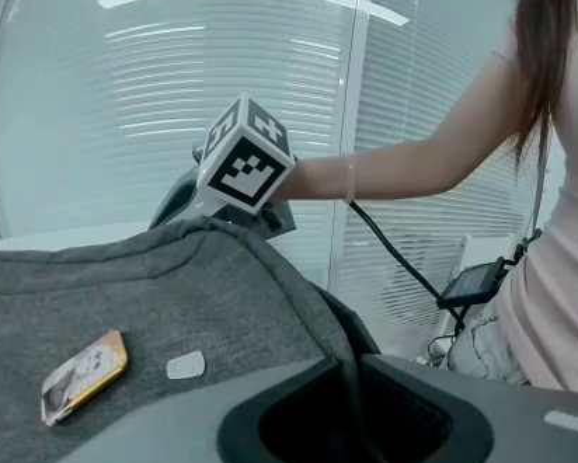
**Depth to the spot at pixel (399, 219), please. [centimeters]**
57.8 centimeters

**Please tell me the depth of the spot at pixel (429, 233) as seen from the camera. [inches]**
23.8 inches

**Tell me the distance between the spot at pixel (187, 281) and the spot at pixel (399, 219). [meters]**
0.583 meters

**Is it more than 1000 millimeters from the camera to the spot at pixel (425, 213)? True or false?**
False

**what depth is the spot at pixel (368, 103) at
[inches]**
18.6 inches

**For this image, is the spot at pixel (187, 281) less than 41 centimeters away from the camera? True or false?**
True

